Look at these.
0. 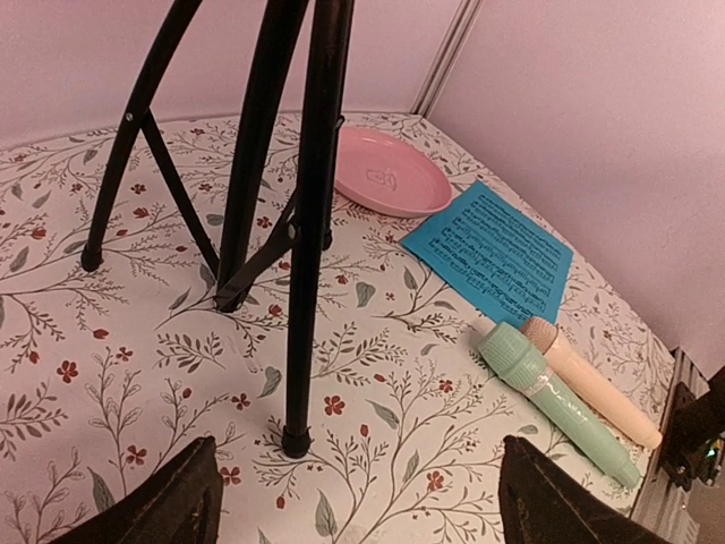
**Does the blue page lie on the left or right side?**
right

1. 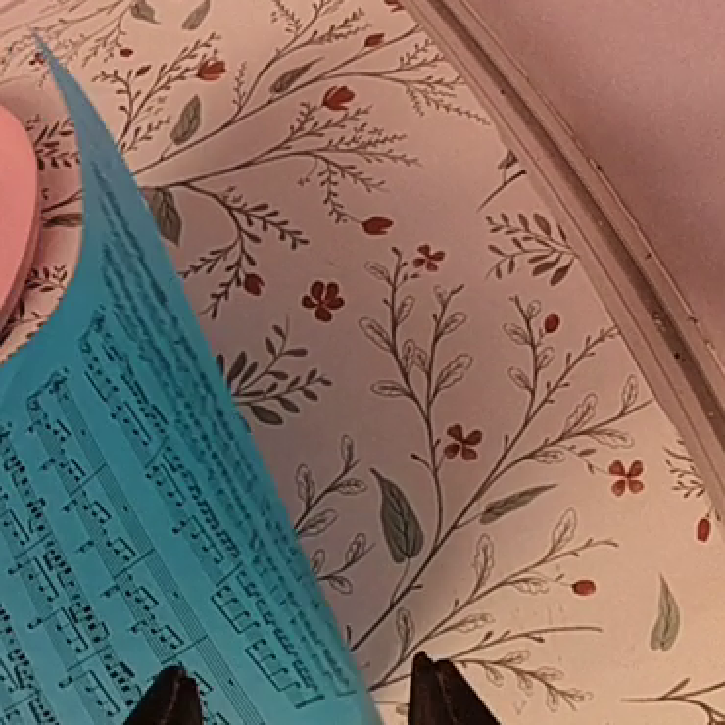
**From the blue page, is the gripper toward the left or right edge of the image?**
right

